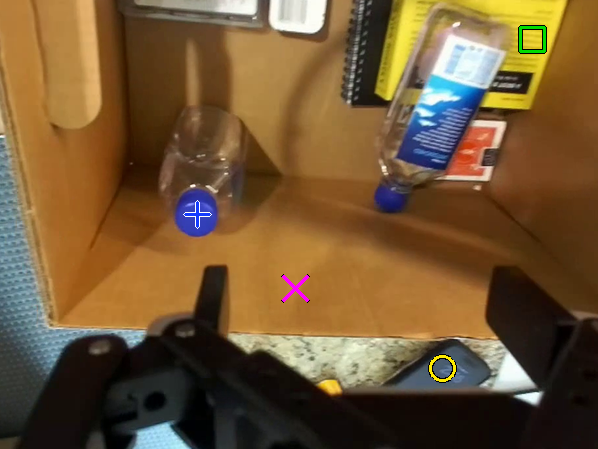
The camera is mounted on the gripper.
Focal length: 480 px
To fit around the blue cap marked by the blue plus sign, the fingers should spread 3.0 centimetres.
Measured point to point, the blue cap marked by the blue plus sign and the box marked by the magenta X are 8.5 centimetres apart.
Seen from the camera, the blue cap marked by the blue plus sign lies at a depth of 33.5 centimetres.
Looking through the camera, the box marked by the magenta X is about 32.8 centimetres away.
